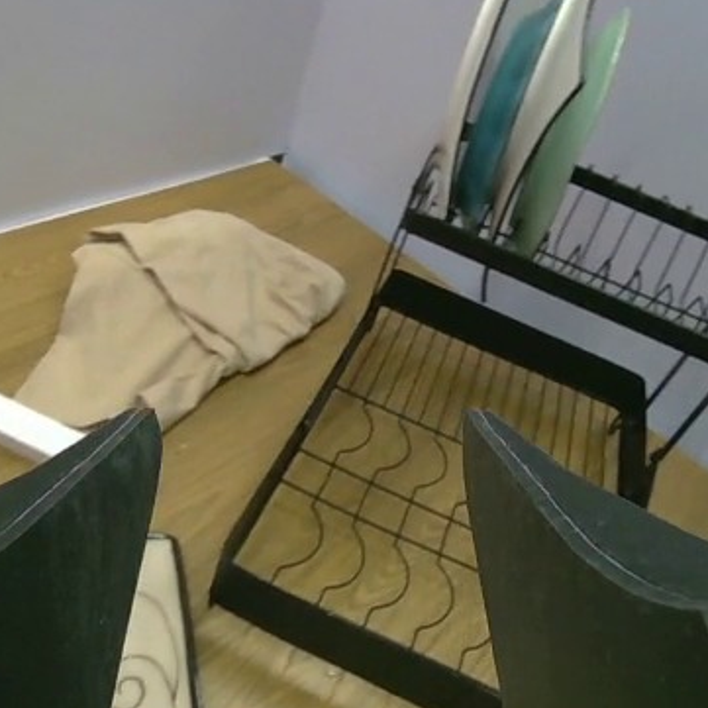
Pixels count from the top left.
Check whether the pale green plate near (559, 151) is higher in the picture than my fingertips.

Yep.

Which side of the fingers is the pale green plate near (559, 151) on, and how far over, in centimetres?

It comes to 14.6 centimetres right.

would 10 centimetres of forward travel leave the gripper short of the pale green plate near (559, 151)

Yep

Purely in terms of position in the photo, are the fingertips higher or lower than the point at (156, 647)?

The fingertips are higher in the photo.

